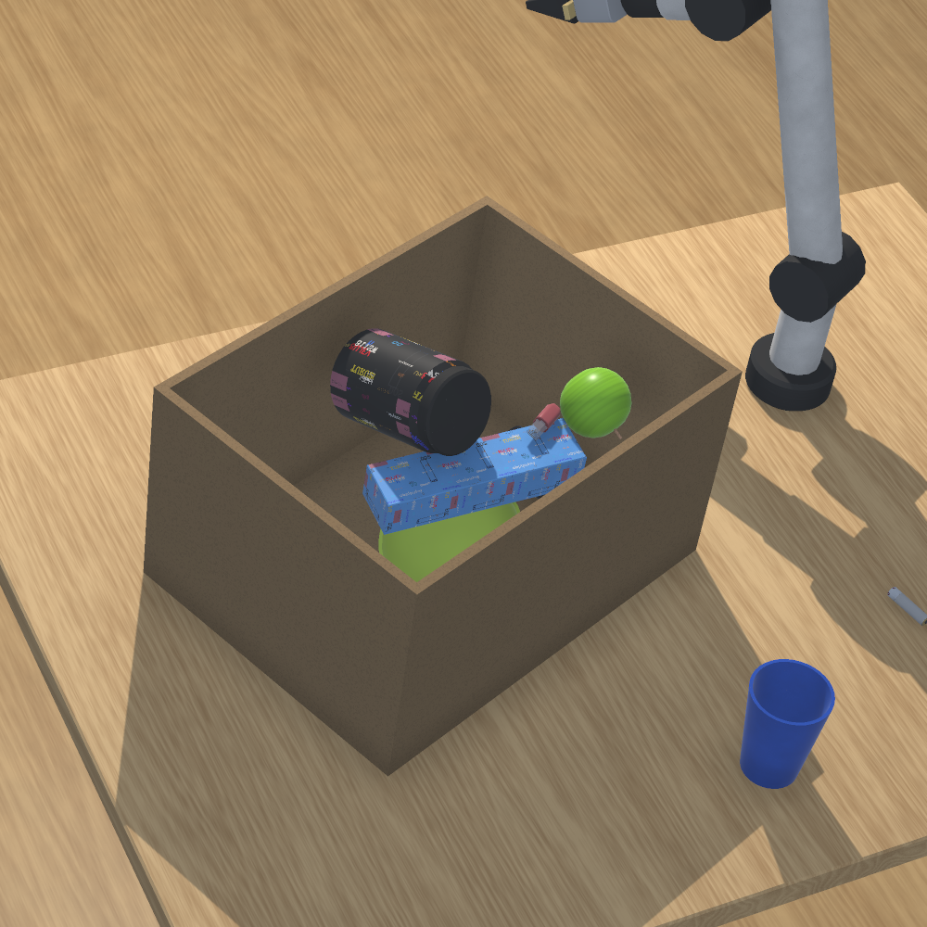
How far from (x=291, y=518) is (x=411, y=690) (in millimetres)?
167

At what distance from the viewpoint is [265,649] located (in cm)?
225.4

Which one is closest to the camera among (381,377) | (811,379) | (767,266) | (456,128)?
(381,377)

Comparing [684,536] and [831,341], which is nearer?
[684,536]

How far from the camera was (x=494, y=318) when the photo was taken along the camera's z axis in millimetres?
2477

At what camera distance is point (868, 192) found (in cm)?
285.6

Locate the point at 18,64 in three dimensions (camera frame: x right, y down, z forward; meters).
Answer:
(-0.688, -0.616, 4.155)

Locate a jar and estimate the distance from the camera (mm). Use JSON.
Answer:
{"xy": [410, 392], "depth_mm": 2250}

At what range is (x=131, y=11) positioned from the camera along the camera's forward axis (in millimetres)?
4290

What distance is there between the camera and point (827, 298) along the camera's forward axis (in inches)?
97.75

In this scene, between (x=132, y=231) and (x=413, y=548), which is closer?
(x=413, y=548)

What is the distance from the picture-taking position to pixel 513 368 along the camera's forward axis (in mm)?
2492

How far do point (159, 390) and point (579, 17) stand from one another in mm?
582

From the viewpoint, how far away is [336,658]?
2.18 metres

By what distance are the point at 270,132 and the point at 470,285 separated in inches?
67.00

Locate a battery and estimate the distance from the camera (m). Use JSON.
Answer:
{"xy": [907, 605], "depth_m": 2.410}

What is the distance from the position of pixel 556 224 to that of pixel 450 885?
202.3cm

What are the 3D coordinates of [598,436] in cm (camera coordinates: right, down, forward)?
(11.7, -2.4, 233.7)

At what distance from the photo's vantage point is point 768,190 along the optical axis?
4.16 m
